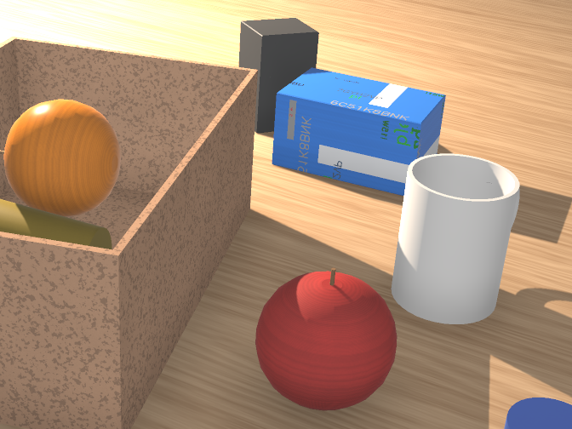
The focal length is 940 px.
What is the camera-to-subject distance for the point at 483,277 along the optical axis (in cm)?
63.4

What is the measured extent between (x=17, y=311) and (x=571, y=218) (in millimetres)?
499

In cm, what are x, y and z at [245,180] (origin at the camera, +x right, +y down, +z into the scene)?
(-3.2, -2.7, 74.4)

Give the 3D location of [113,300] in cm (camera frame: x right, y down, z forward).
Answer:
(-8.6, 4.3, 47.6)

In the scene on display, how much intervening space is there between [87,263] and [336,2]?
3.268ft

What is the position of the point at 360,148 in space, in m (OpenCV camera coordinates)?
(0.065, -0.057, 0.819)

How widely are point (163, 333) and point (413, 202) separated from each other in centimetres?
18.7

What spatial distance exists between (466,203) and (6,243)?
0.29 m

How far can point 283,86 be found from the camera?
914 mm

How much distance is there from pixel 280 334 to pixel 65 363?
11.6cm

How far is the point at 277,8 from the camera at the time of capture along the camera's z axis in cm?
134.1

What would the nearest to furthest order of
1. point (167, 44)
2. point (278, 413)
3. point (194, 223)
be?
point (278, 413) → point (194, 223) → point (167, 44)

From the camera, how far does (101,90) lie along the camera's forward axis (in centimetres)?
75.6

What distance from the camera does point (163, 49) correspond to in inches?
44.75

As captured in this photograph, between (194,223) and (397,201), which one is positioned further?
(397,201)

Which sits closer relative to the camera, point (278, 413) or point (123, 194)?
point (278, 413)

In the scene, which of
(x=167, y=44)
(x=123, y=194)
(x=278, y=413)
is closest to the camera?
(x=278, y=413)

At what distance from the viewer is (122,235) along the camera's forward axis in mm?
721

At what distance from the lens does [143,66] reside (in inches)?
29.12

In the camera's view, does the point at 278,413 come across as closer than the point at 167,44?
Yes

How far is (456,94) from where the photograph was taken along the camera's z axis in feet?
3.50

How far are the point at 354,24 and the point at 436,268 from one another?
730 millimetres

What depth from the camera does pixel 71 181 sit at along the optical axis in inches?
23.75
